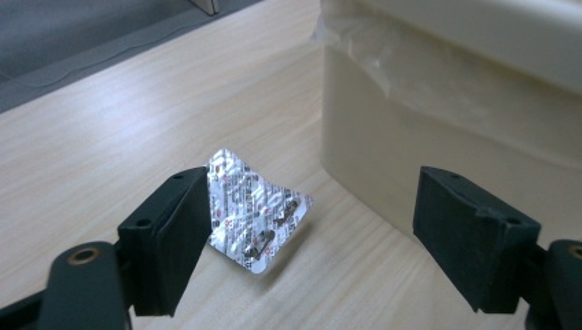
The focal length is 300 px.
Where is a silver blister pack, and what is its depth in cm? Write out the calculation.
Location: (257, 209)
Edges: (219, 249), (262, 179)
Span in pixels = sqrt((262 - 219)^2 + (249 - 179)^2) = 82 px
True span ≈ 5.4 cm
Distance from the camera = focal length * true span / span in pixels = 300 * 5.4 / 82 = 19.8 cm
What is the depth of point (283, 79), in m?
0.28
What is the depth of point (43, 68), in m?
1.31
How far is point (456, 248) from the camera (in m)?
0.08
